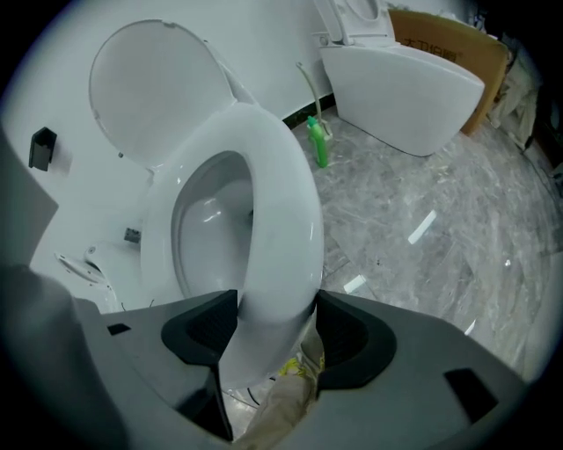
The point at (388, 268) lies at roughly 363 mm from the camera.
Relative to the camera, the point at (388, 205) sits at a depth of 422 mm.
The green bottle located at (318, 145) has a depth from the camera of 466 mm.
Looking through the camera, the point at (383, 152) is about 483 mm away.
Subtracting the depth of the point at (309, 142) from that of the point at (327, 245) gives -193 mm.
